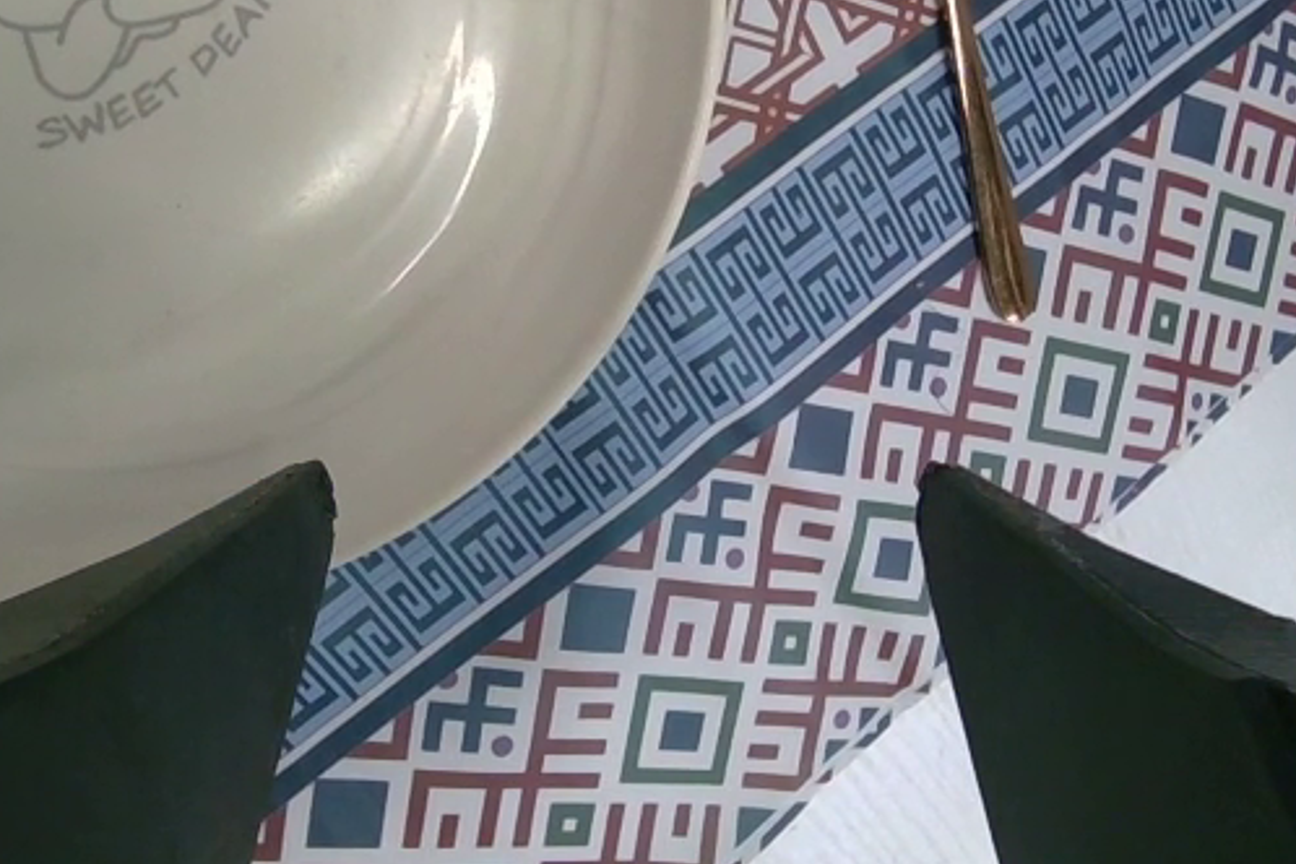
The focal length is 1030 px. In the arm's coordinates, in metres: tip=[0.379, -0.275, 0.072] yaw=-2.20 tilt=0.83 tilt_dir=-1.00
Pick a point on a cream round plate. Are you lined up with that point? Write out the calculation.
Cream round plate: at (253, 74)
Where the gripper would land if lowered vertically: (517, 420)
Gap right in the picture ≈ -0.046 m
Gap up in the picture ≈ 0.064 m
Picture right, in the arm's axes = (cos(yaw), sin(yaw)) = (cos(-2.20), sin(-2.20)) = (-0.589, -0.808)
Picture up, in the arm's axes = (-sin(yaw), cos(yaw)) = (0.808, -0.589)
Move = gap right × picture right + gap up × picture up = -0.046 × (-0.589, -0.808) + 0.064 × (0.808, -0.589) = (0.079, -0.001) m
New position = tip + move = (0.379, -0.275) + (0.079, -0.001) = (0.458, -0.276) m
Distance to move = √(0.079² + (-0.001)²) = 0.079 m
Lined up (within 0.02 m)? 0.079 ≥ 0.02, so no
